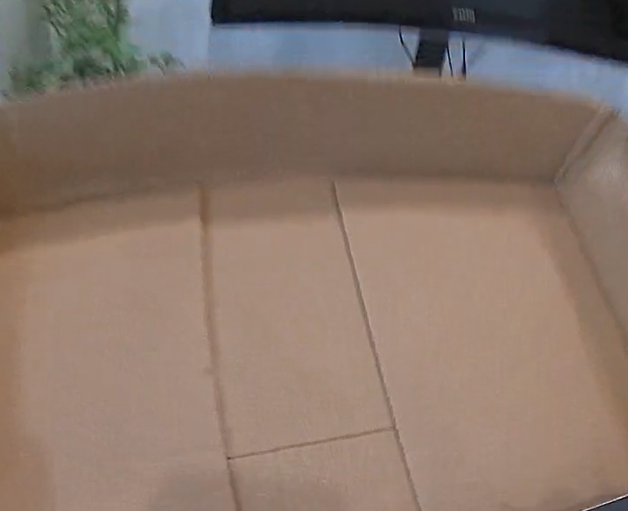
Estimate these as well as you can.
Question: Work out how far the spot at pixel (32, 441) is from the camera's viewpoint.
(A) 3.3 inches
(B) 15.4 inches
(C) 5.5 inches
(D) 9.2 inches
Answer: D

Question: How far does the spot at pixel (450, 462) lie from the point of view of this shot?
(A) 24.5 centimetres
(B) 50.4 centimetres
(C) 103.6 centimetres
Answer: A

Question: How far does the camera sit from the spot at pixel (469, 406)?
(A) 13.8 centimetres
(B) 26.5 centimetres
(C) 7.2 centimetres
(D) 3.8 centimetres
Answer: B

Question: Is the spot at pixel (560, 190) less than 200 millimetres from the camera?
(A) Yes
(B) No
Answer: B

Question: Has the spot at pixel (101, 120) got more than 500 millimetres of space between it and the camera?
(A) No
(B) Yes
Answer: A

